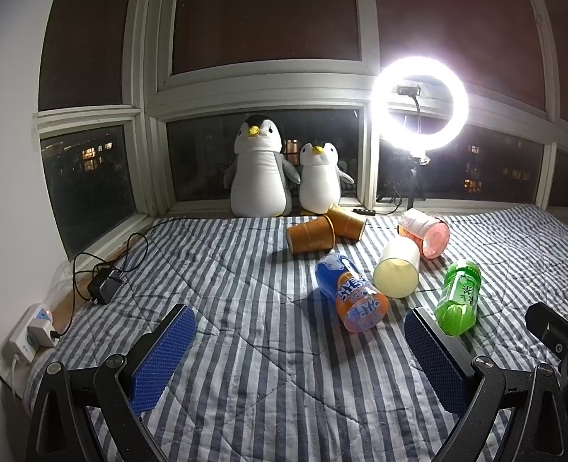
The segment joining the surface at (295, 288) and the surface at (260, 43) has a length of 69 cm.
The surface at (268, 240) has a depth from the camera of 59 cm.
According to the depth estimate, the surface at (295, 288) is 43 cm from the camera.
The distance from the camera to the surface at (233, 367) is 28 cm.
